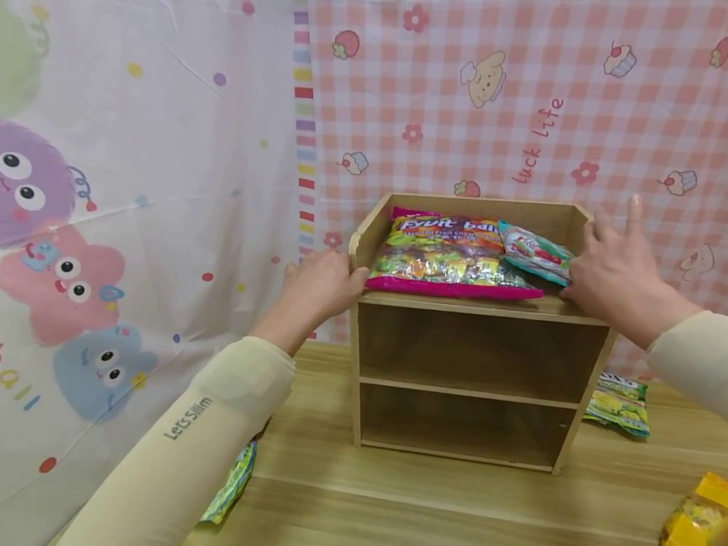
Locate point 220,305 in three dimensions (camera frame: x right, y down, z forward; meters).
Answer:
(-0.283, 0.071, 0.783)

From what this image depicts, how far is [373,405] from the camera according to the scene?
0.67 meters

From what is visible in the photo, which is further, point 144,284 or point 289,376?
point 144,284

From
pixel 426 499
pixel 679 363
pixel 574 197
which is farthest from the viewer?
pixel 574 197

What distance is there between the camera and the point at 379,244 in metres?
0.57

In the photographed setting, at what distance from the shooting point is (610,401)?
0.65 meters

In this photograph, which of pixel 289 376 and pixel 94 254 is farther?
pixel 94 254

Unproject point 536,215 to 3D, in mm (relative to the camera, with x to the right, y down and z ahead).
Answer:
(291, -108, 618)

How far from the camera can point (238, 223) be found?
2.459 ft

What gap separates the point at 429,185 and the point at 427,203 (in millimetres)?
35

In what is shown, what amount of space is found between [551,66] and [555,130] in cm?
9.6

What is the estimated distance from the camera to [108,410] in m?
0.60

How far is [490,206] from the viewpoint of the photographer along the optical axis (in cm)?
62.7

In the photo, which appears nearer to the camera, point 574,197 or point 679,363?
point 679,363

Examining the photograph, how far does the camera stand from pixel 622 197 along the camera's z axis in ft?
1.86

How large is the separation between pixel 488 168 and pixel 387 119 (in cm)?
18.6

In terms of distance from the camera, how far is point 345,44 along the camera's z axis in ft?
1.82

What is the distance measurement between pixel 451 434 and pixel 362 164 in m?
0.52

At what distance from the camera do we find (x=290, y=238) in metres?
0.77

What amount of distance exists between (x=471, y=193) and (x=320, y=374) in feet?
1.58

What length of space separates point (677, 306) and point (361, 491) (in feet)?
1.60

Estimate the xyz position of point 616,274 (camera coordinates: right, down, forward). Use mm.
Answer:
(243, 2, 345)

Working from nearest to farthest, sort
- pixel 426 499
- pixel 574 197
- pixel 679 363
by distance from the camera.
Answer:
1. pixel 679 363
2. pixel 426 499
3. pixel 574 197
